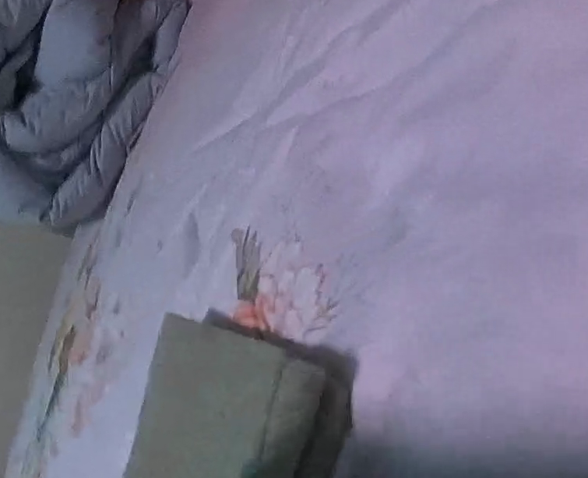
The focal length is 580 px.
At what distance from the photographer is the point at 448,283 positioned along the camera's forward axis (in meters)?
0.13

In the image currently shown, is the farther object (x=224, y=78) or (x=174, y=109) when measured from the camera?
(x=174, y=109)

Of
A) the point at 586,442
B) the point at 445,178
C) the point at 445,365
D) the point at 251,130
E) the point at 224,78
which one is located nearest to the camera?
the point at 586,442

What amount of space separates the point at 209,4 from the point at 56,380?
21.57 inches

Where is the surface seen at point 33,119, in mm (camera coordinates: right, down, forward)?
(-372, -189, 784)

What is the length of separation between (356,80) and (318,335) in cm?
10.9

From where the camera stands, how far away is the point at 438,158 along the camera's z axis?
157 mm

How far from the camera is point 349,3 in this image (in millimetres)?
272

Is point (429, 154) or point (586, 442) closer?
point (586, 442)

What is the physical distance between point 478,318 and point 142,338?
11.74 inches

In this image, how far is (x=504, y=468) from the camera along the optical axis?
0.320 ft

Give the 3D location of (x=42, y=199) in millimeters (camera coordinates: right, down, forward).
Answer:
(-357, -69, 787)

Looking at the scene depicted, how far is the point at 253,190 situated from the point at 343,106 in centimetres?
7.3

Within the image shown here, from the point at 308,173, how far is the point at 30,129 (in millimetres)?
683

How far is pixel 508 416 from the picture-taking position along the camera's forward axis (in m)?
0.10

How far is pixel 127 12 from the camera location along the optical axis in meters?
0.85

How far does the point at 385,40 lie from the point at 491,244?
0.12m

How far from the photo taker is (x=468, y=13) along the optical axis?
0.568ft

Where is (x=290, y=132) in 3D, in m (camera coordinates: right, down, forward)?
(-0.001, -0.050, 0.270)

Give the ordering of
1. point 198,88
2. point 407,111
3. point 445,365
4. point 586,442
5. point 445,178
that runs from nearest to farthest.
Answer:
point 586,442
point 445,365
point 445,178
point 407,111
point 198,88

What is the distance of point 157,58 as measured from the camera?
2.815ft

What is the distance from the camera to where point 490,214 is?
0.13 meters
